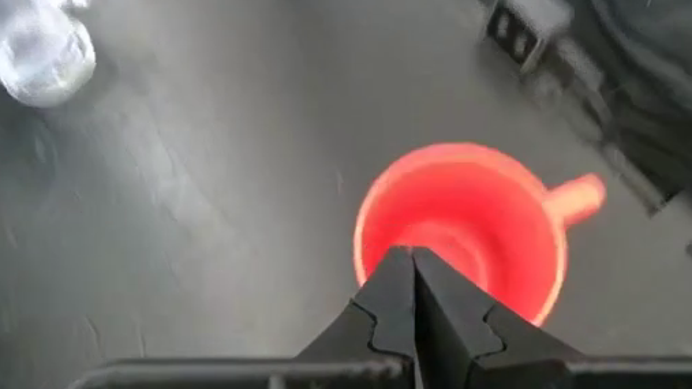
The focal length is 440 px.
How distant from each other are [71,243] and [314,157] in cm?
17.0

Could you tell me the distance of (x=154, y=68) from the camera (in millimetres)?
343

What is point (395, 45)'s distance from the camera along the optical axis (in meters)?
0.34

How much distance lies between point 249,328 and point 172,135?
0.486 feet

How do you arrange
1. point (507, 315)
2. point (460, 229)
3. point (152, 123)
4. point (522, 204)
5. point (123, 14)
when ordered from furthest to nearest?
point (123, 14) → point (152, 123) → point (460, 229) → point (522, 204) → point (507, 315)

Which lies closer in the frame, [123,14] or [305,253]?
[305,253]

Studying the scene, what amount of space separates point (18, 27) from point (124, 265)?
0.16 meters

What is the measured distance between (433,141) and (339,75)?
8.7 cm

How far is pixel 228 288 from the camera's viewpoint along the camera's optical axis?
0.927 feet

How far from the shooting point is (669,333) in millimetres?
253

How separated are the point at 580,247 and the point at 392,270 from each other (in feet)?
0.77

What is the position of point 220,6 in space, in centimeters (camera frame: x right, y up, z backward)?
(-10.1, 15.2, -36.0)

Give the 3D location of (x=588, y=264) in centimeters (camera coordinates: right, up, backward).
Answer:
(15.4, -4.4, -27.1)

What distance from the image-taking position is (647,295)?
262 mm

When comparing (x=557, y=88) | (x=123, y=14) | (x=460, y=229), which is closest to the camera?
(x=460, y=229)

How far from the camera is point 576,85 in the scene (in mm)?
285

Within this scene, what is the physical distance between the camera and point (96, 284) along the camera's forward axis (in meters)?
0.29

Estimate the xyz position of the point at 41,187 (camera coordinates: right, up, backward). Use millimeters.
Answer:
(-210, 5, -315)

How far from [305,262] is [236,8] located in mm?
215

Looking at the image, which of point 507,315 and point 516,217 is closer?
point 507,315

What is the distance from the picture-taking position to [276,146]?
0.32 meters

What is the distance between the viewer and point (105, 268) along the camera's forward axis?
293 millimetres

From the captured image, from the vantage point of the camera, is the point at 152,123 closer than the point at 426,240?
No
